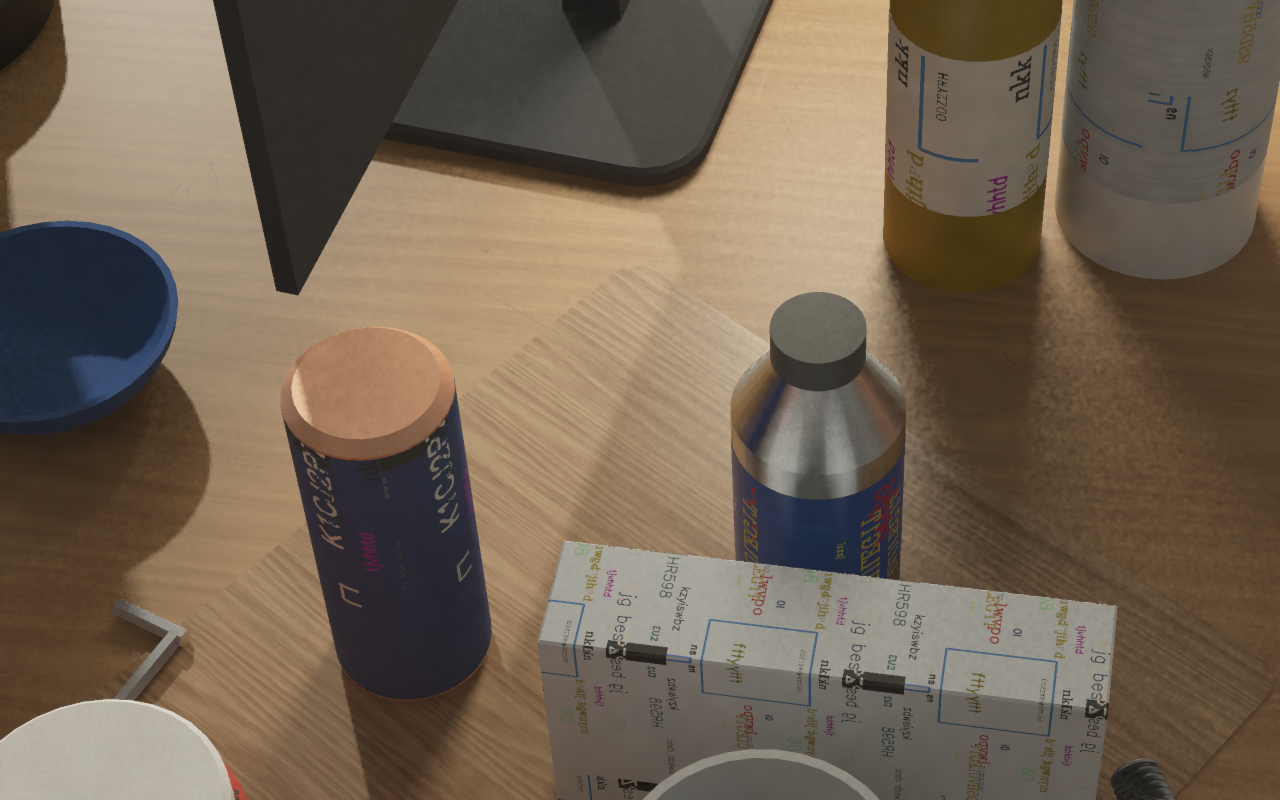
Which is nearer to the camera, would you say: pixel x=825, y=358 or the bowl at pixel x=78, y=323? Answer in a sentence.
Of the two, pixel x=825, y=358 and the bowl at pixel x=78, y=323, the one nearest the camera is pixel x=825, y=358.

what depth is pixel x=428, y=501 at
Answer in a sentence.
The distance from the camera to pixel x=428, y=501 comes out to 82.9 centimeters.

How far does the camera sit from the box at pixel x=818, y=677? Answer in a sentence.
The depth of the box at pixel x=818, y=677 is 79.4 centimeters.

